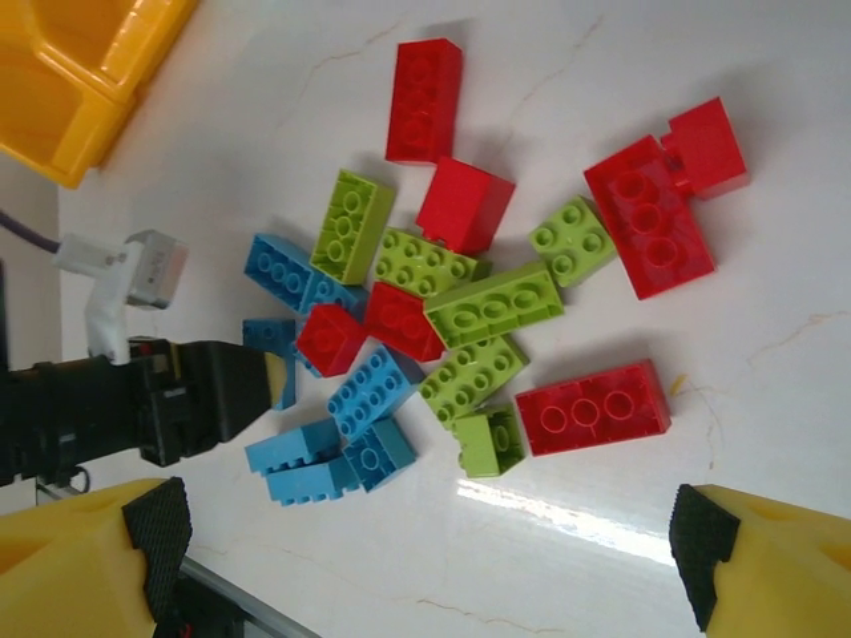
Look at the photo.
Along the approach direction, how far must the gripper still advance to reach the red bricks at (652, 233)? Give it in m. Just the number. 0.146
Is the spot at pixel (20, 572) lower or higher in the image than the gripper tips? lower
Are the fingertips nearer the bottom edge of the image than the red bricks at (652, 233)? yes
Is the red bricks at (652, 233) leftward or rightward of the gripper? right
